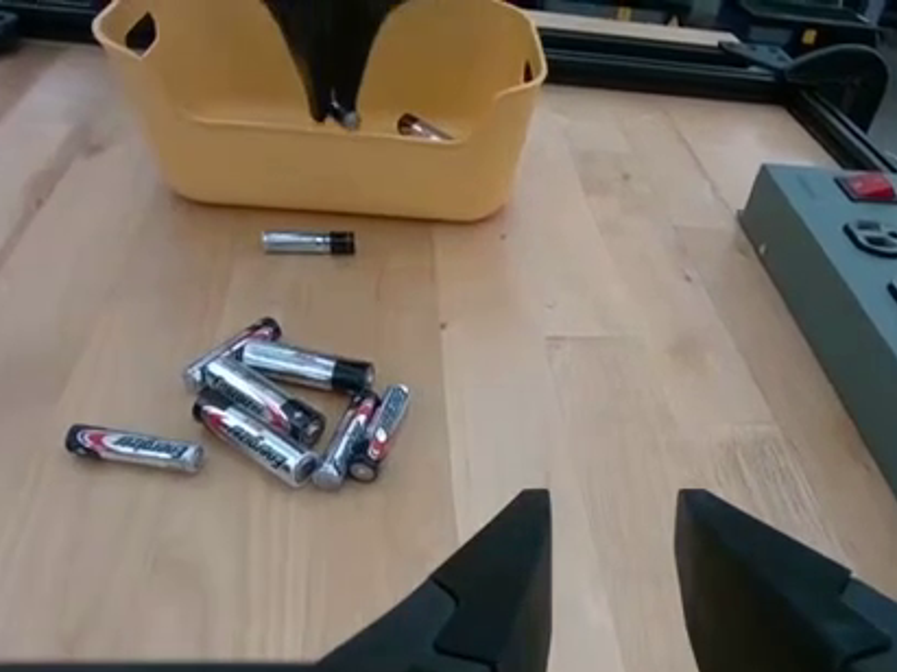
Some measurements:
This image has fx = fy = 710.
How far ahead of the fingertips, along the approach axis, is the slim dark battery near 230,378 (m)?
0.149
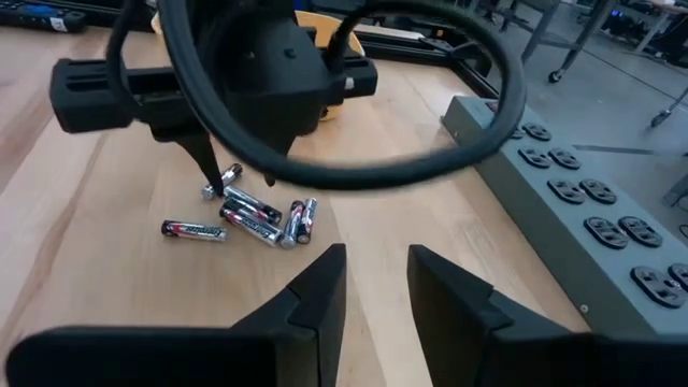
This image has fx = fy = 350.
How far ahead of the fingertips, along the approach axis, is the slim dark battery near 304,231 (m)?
0.138
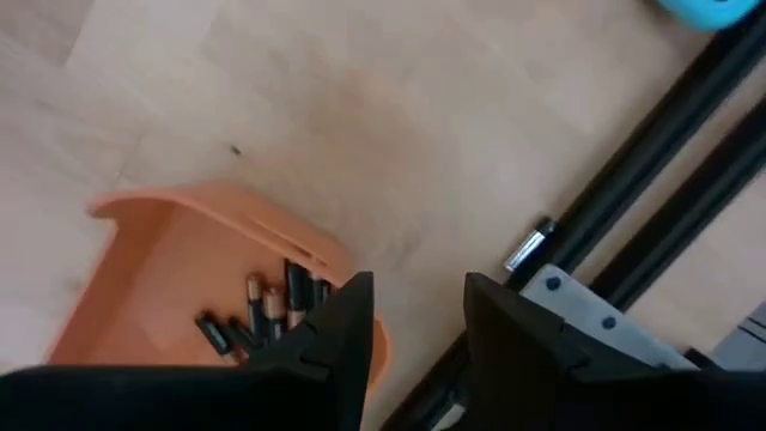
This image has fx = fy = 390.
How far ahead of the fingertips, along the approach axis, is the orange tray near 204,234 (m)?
0.120
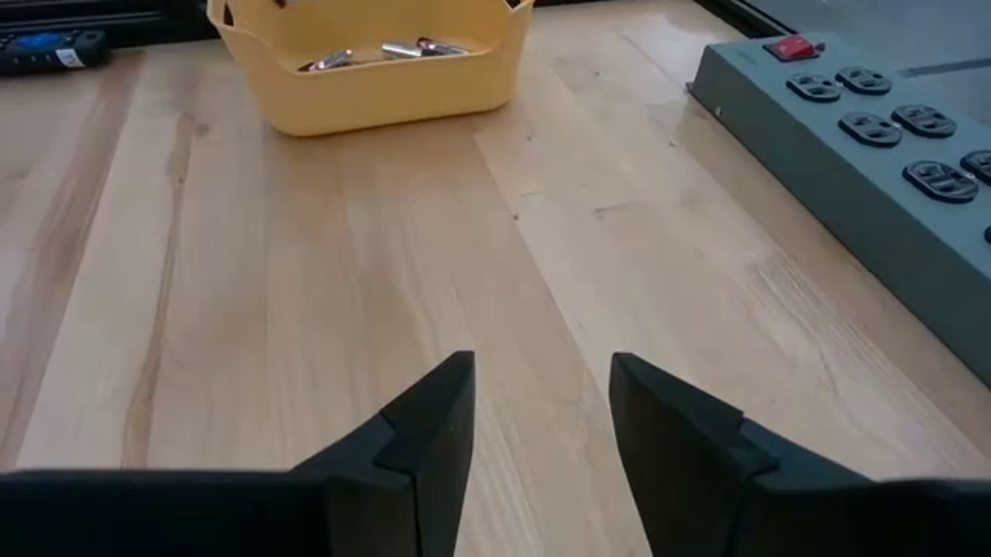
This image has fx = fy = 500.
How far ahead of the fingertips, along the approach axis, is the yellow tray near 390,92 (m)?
0.250
